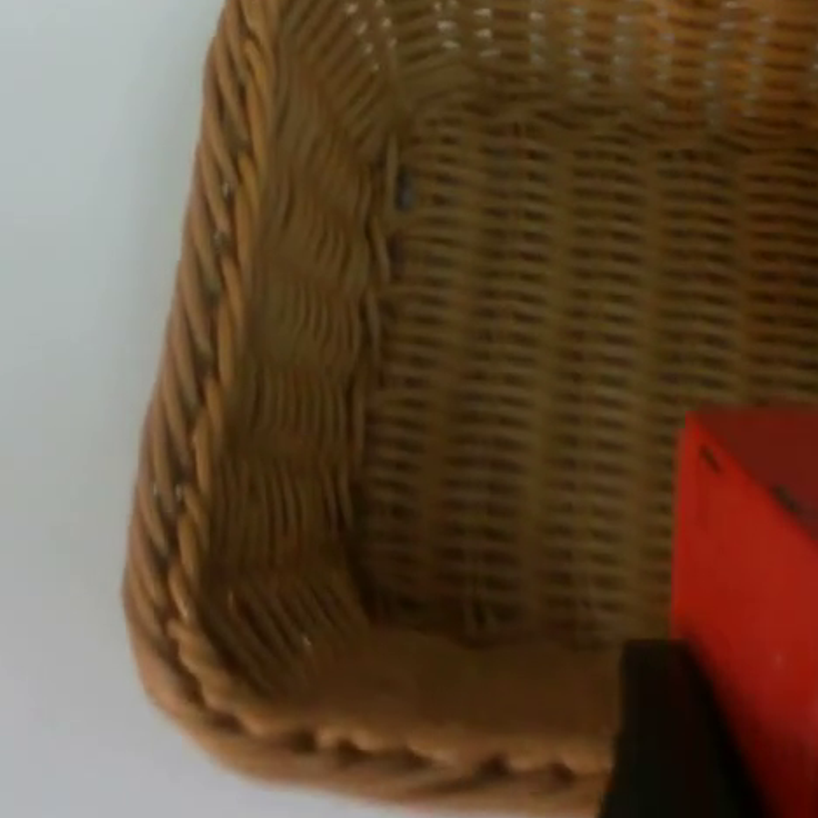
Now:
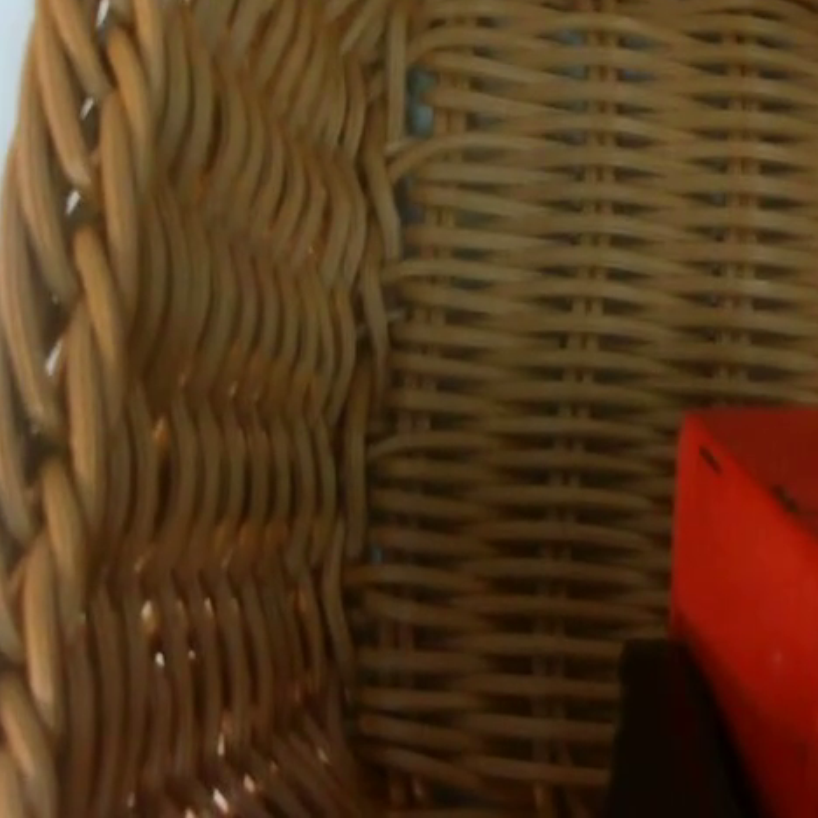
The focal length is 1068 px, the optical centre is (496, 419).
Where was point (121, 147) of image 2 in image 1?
[245, 217]
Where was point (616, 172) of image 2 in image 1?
[526, 235]
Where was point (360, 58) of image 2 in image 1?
[369, 161]
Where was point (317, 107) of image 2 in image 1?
[342, 192]
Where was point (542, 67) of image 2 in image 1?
[482, 168]
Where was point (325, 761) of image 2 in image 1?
[338, 579]
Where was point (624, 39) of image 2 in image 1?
[533, 153]
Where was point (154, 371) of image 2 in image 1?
[256, 336]
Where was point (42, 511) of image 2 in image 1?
[204, 401]
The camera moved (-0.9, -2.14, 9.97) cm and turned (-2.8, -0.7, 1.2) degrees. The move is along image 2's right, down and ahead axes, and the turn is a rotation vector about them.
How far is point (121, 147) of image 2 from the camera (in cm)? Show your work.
Same point in image 1: (245, 217)
Lens distortion: small
With the camera's turn undone = (245, 217) rotated by (2.8, 0.7, -1.2) degrees = (251, 168)
Shift in x = 251 − 121 = 130 px
Pixels from centre = 251 − 496 = -245 px
Depth = (focal length × move right − pixels from centre × move ahead) / shift = (1068 × (-0.9) − (-245) × 9.97) / 130 = (-961.2 − (-2442.65)) / 130 = 1481.45 / 130 = 11.4 cm
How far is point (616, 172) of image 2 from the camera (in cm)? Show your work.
Same point in image 1: (526, 235)
Lens distortion: small
With the camera's turn undone = (526, 235) rotated by (2.8, 0.7, -1.2) degrees = (535, 180)
Shift in x = 535 − 616 = -81 px
Pixels from centre = 535 − 496 = 39 px
Depth = (focal length × move right − pixels from centre × move ahead) / shift = (1068 × (-0.9) − 39 × 9.97) / (-81) = (-961.2 − 388.83) / (-81) = -1350.03 / (-81) = 16.7 cm
